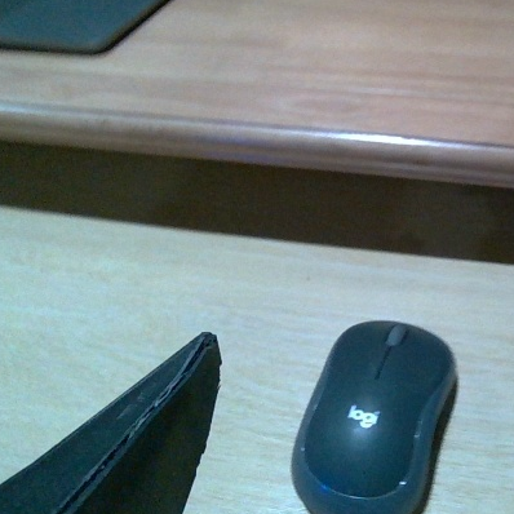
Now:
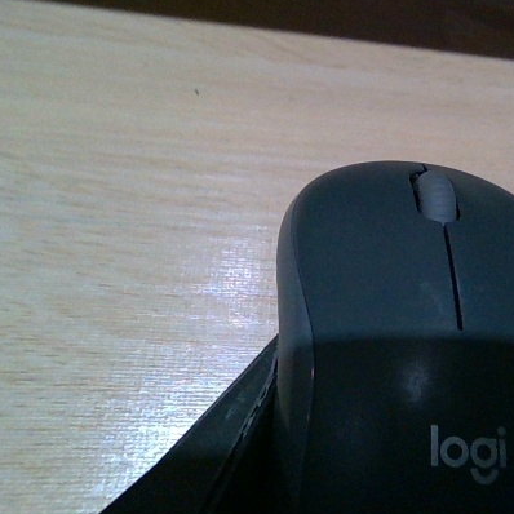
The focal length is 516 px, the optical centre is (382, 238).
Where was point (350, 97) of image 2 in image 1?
[383, 282]
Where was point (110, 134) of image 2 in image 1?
[267, 297]
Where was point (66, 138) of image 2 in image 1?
[249, 298]
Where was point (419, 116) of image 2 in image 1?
[417, 292]
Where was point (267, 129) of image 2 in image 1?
[338, 297]
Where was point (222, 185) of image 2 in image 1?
[312, 322]
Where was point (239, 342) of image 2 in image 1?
[307, 392]
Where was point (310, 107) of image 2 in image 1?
[361, 287]
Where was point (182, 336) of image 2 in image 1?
[283, 386]
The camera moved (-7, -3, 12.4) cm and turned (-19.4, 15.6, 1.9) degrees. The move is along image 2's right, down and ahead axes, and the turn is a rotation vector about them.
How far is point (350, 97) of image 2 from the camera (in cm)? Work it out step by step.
Match in image 1: (383, 282)
Lens distortion: small
Without the rotation = (383, 282) rotated by (19.4, -15.6, -1.9) degrees = (234, 104)
Shift in x = 234 - 350 = -116 px
Pixels from centre = 234 - 382 = -148 px
Depth = (focal length * move right - pixels from centre * move ahead) / shift = (516 * (-7) - (-148) * 12.4) / (-116) = (-3612 - (-1835.2)) / (-116) = -1776.8 / (-116) = 15.3 cm
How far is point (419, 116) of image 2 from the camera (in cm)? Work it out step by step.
Match in image 1: (417, 292)
Lens distortion: small
Without the rotation = (417, 292) rotated by (19.4, -15.6, -1.9) degrees = (272, 114)
Shift in x = 272 - 419 = -147 px
Pixels from centre = 272 - 382 = -110 px
Depth = (focal length * move right - pixels from centre * move ahead) / shift = (516 * (-7) - (-110) * 12.4) / (-147) = (-3612 - (-1364)) / (-147) = -2248 / (-147) = 15.3 cm
